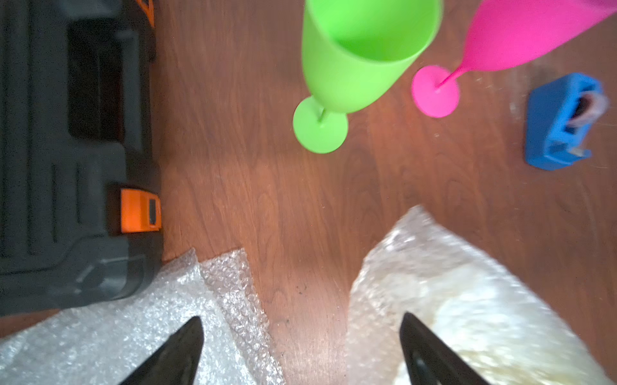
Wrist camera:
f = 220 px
Input: Moving the bubble wrap at (93, 342) away from the photo's centre by pulling: which side is the puller on, left or right?
[A] left
[B] right
Output: [A] left
Input: Is the black tool case at (78, 47) closer to the image's right edge than to its left edge?
[A] no
[B] yes
Output: [A] no
Input: In a list sorted by decreasing x-coordinate, would an object exactly at the image centre come after or before the black tool case at (78, 47)?
[A] before
[B] after
Output: [A] before
